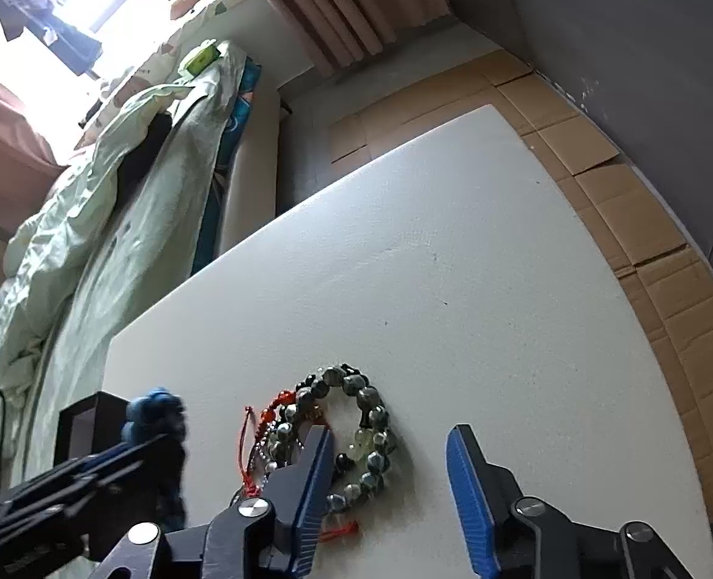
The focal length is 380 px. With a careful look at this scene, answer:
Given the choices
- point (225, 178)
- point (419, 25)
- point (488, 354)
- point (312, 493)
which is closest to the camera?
point (312, 493)

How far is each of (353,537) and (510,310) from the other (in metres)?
0.118

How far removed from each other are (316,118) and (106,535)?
57.88 inches

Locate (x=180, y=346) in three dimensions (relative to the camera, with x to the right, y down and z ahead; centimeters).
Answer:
(-14.0, 4.1, 27.3)

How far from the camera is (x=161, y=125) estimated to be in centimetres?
71.2

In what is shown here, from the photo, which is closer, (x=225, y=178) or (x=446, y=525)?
(x=446, y=525)

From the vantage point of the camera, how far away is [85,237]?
615 mm

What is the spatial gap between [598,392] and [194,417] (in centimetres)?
23.3

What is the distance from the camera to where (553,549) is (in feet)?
0.175

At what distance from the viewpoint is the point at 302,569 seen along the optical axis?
63mm

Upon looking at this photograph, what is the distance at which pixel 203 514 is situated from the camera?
184 mm

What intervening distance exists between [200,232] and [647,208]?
0.827 metres

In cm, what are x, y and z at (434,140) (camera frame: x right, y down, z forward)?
(4.8, -9.7, 22.6)

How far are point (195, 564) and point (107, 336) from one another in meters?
0.441

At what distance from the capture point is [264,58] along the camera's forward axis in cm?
139.5

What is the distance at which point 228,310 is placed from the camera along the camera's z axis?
0.839 feet

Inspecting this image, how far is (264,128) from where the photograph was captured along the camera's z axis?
1.130m

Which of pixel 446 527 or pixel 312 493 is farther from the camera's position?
pixel 446 527

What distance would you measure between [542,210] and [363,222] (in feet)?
0.337

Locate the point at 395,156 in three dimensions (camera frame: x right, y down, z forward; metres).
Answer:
(0.024, -0.089, 0.238)

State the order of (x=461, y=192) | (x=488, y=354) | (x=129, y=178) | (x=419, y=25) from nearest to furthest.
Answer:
(x=488, y=354)
(x=461, y=192)
(x=129, y=178)
(x=419, y=25)

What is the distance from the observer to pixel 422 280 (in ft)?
0.588

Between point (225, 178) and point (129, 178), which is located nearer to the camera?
point (129, 178)
